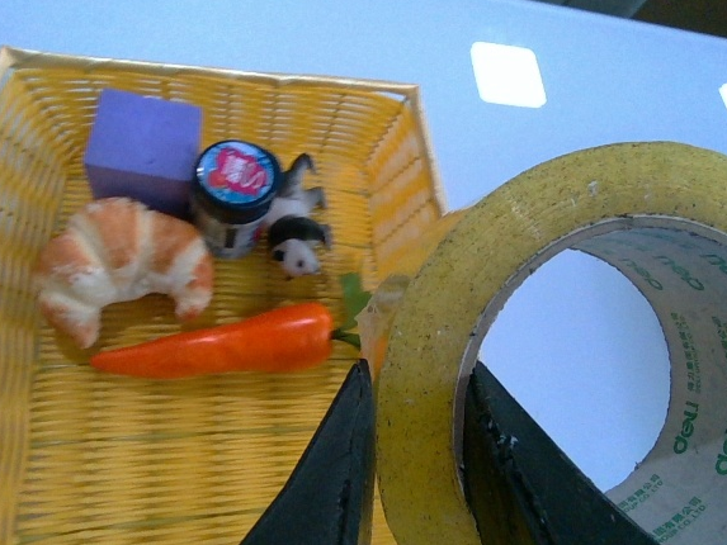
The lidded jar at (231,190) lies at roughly 283 millimetres from the camera.
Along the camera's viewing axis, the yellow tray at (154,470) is 286 millimetres out.
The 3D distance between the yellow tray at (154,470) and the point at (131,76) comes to 247 millimetres.
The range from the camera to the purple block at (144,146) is 300 millimetres.
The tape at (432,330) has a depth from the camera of 91 millimetres.
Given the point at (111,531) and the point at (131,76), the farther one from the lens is the point at (131,76).
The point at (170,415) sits 301 millimetres from the camera.
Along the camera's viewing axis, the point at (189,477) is 289 millimetres out.
